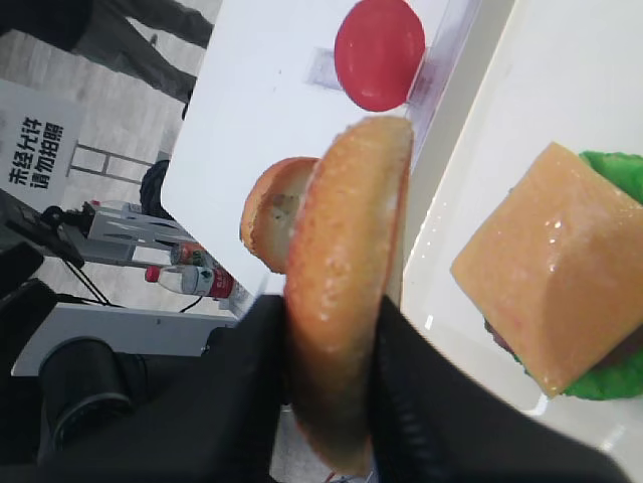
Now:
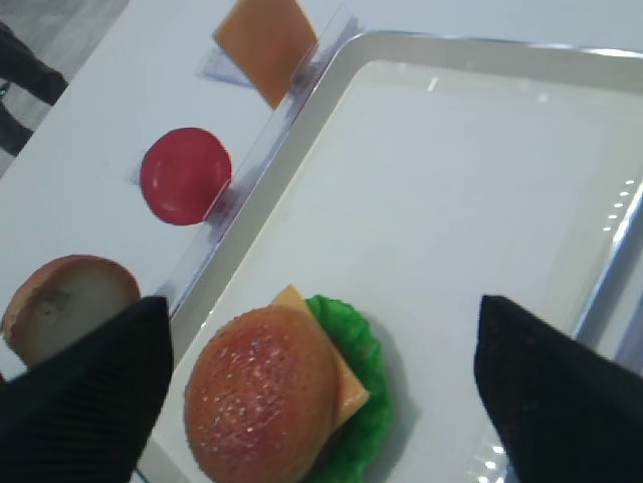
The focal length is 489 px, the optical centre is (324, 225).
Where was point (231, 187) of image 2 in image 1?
[428, 59]
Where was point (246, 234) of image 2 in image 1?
[458, 107]
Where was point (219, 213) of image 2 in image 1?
[419, 91]
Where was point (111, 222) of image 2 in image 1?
[300, 129]
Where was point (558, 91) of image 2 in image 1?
out of view
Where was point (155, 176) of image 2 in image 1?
[349, 60]
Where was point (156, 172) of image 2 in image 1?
[350, 55]
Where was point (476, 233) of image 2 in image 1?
out of view
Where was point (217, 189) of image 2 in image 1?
[415, 64]
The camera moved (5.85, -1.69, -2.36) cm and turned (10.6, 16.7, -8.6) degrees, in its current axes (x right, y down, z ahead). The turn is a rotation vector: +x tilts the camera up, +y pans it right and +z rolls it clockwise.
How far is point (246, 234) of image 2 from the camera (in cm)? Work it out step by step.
Match in image 1: (458, 107)
Lens distortion: small
Without the rotation = (458, 107) rotated by (-10.6, -16.7, 8.6) degrees = (319, 212)
Shift in x = 319 - 246 = 73 px
Pixels from centre = 319 - 324 = -5 px
Depth = (focal length * move right - pixels from centre * move ahead) / shift = (489 * 5.85 - (-5) * (-2.36)) / 73 = (2860.65 - 11.8) / 73 = 2848.85 / 73 = 39.0 cm
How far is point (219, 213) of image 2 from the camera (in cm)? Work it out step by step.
Match in image 1: (419, 91)
Lens distortion: small
Without the rotation = (419, 91) rotated by (-10.6, -16.7, 8.6) degrees = (286, 191)
Shift in x = 286 - 219 = 67 px
Pixels from centre = 286 - 324 = -38 px
Depth = (focal length * move right - pixels from centre * move ahead) / shift = (489 * 5.85 - (-38) * (-2.36)) / 67 = (2860.65 - 89.68) / 67 = 2770.97 / 67 = 41.4 cm
